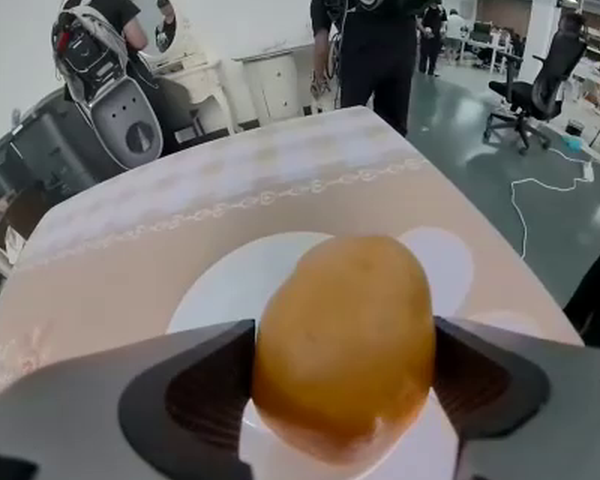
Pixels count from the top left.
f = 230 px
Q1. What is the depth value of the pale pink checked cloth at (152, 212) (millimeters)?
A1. 251 millimeters

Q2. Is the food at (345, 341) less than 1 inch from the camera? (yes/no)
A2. No

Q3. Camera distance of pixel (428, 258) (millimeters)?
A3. 140 millimeters

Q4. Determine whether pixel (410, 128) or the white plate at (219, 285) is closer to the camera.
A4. The white plate at (219, 285)

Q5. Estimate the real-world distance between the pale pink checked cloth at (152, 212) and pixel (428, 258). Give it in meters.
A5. 0.287 meters

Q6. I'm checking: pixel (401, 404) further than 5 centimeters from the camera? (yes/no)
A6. Yes

